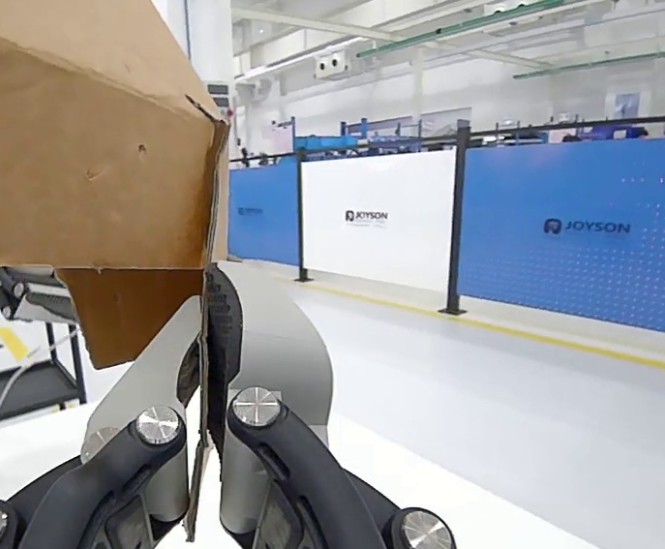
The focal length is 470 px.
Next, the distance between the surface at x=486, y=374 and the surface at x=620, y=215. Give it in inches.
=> Approximately 43.1 inches.
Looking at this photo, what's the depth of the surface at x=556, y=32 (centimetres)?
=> Somewhere near 475.5 centimetres.
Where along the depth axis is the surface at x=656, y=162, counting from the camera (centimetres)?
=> It's roughly 250.4 centimetres from the lens.
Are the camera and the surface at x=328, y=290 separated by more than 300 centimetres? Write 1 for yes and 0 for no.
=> 1
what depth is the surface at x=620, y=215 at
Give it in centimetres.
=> About 265.2 centimetres.
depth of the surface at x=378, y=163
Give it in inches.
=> I'd say 140.0 inches.
